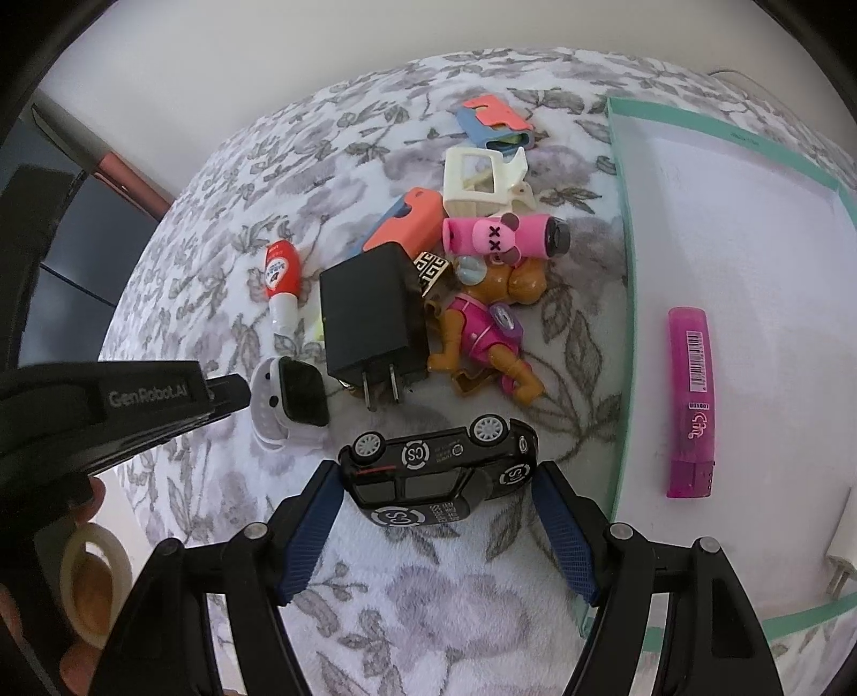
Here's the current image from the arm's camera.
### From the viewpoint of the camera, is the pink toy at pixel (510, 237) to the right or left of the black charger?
right

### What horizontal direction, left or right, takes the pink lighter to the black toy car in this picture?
left

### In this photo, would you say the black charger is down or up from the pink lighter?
up

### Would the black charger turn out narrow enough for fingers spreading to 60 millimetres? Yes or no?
yes

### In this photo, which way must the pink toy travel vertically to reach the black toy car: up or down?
down

